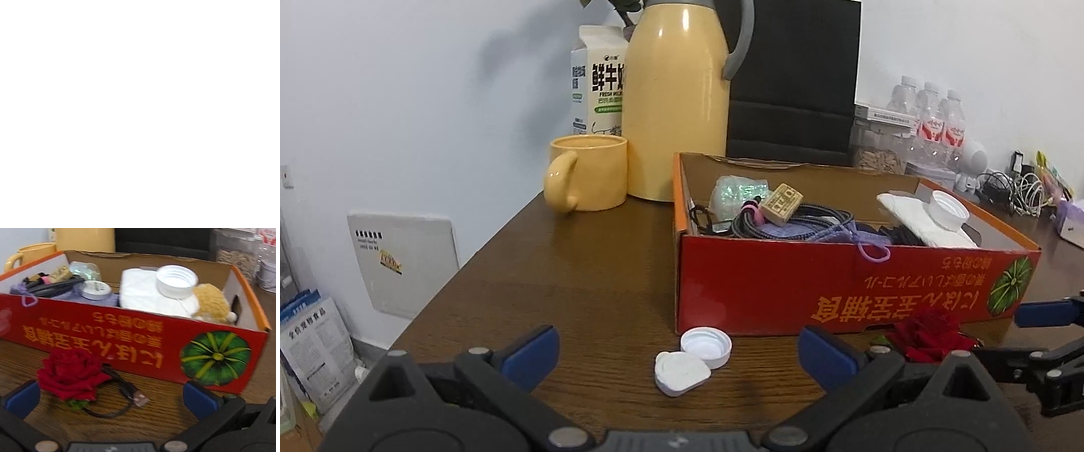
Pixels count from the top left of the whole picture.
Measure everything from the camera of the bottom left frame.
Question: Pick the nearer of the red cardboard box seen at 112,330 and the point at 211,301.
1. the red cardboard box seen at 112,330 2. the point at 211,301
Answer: 1

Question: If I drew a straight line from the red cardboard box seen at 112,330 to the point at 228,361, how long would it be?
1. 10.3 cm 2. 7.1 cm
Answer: 1

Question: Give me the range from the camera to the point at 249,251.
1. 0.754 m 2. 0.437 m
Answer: 2

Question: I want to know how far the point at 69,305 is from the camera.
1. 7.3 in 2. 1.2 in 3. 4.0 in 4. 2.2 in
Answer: 1

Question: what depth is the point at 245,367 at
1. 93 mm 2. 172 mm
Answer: 2

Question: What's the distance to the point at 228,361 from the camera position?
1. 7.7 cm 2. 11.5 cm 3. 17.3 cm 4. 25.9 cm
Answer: 3

